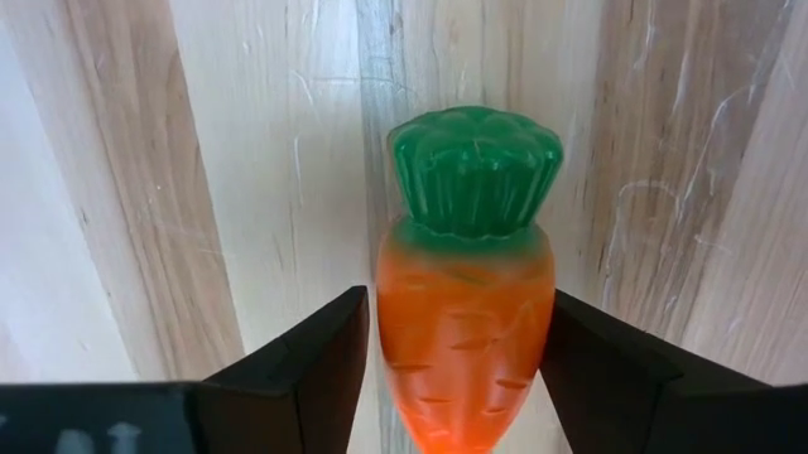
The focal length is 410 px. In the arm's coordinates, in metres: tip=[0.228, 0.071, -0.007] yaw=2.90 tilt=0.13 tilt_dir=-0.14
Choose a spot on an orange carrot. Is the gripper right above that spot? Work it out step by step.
Orange carrot: at (461, 314)
Going straight down, the gripper lands at: (445, 302)
Gap right in the image ≈ 0.004 m
Gap up in the image ≈ 0.013 m, after correcting for the viewing angle (in raw pixels, the point is below the landing spot)
Image right, in the arm's axes = (cos(yaw), sin(yaw)) = (cos(2.90), sin(2.90)) = (-0.971, 0.239)
Image up, in the arm's axes = (-sin(yaw), cos(yaw)) = (-0.239, -0.971)
Move = gap right * image right + gap up * image up = 0.004 * (-0.971, 0.239) + 0.013 * (-0.239, -0.971) = (-0.007, -0.012) m
Goal = tip + move = (0.228, 0.071) + (-0.007, -0.012) = (0.221, 0.059) m
Length of the move = sqrt((-0.007)^2 + (-0.012)^2) = 0.014 m
Lined up (within 0.02 m)? 0.014 < 0.02, so yes
